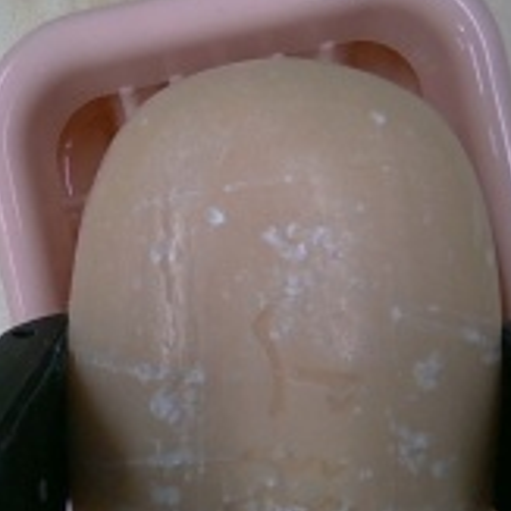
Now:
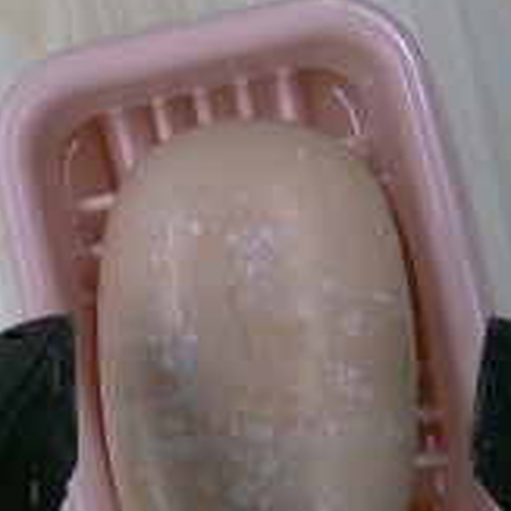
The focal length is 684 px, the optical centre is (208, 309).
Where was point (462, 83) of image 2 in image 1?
out of view
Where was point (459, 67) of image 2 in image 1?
out of view
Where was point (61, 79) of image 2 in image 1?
[58, 50]
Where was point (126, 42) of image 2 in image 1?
[139, 7]
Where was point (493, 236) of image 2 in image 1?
out of view
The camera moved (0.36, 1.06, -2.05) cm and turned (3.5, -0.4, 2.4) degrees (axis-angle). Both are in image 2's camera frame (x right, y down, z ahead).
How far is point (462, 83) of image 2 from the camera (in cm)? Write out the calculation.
Match in image 1: out of view, so can't triangulate
Depth by eye ~ 16.2 cm
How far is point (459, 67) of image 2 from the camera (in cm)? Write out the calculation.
Match in image 1: out of view, so can't triangulate
Depth by eye ~ 16.2 cm
